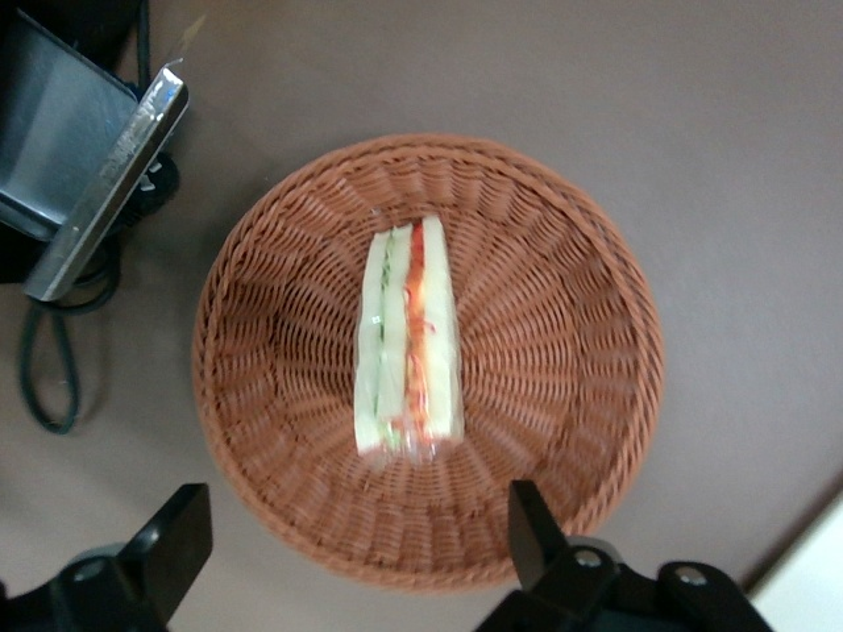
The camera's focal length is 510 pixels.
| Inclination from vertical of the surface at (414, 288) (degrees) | 46° |
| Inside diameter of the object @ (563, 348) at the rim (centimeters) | 27.6 centimetres |
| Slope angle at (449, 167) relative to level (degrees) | 54° |
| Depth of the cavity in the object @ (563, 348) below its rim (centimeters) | 4.8 centimetres |
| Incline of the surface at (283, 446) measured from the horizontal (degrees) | 52° |
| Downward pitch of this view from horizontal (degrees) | 81° |
